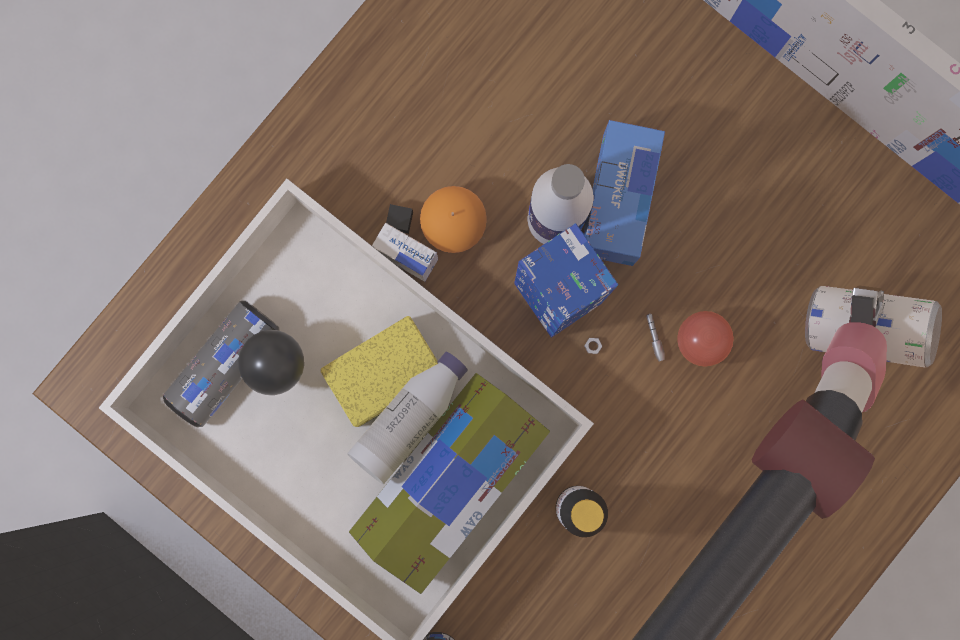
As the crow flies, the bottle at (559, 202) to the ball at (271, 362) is 0.33 metres.
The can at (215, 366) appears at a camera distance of 1.44 metres.
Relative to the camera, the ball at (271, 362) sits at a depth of 1.40 metres.
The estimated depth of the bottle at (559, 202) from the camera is 1.32 metres.
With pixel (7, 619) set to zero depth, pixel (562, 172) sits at -0.32 metres.
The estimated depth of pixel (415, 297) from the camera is 1.50 metres.
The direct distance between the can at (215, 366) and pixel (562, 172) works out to 0.42 metres.
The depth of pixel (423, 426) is 1.41 metres.
